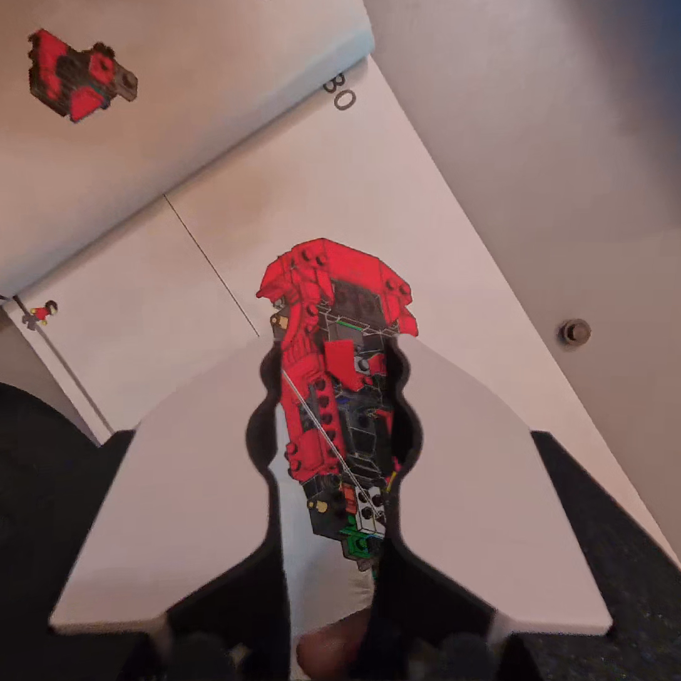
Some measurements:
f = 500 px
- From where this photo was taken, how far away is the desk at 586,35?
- about 14.7 centimeters
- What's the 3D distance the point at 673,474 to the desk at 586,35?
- about 12.9 centimeters
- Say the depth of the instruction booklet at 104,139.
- about 13.0 centimeters
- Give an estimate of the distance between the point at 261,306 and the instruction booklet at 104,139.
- about 5.7 centimeters
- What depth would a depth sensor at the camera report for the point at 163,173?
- about 13.9 centimeters
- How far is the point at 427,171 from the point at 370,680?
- about 15.4 centimeters
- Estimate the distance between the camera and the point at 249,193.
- about 14.7 centimeters
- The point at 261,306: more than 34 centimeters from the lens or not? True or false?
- false
